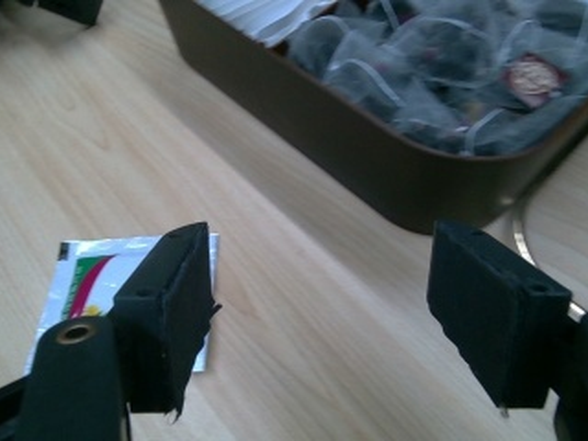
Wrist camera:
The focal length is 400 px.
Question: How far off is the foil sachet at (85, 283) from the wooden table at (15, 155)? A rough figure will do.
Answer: about 0.11 meters

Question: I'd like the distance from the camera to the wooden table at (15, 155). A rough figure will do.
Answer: about 0.25 meters

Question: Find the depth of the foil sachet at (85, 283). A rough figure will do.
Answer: about 0.20 meters

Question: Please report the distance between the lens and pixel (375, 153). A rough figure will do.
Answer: about 0.17 meters

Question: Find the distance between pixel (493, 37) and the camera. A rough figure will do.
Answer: about 0.18 meters

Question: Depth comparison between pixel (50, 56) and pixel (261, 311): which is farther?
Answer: pixel (50, 56)

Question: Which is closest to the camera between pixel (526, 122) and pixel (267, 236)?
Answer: pixel (526, 122)

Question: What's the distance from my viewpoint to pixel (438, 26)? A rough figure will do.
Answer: about 0.18 meters

